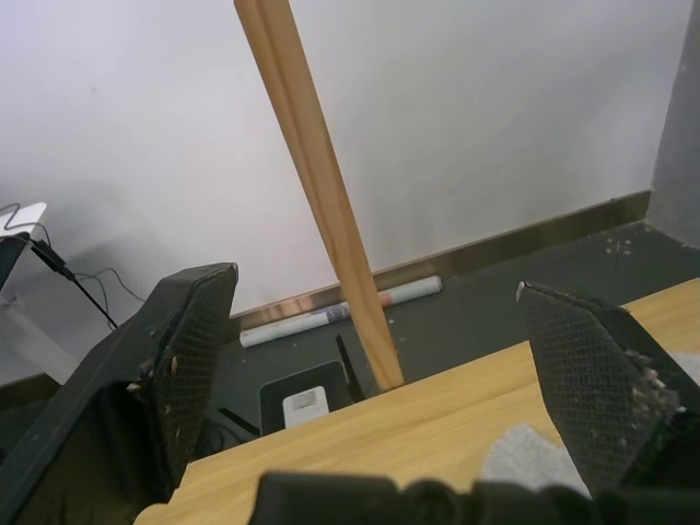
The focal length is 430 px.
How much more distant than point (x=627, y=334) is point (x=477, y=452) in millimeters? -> 215 mm.
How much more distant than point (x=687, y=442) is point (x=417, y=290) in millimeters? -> 1097 mm.
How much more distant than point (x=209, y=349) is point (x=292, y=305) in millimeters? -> 1078 mm.
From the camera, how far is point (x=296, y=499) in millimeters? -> Estimated at 45 mm.
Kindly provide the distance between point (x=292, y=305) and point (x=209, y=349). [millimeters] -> Straight line: 1090 mm.
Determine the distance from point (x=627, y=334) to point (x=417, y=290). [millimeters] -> 1094 mm or so.
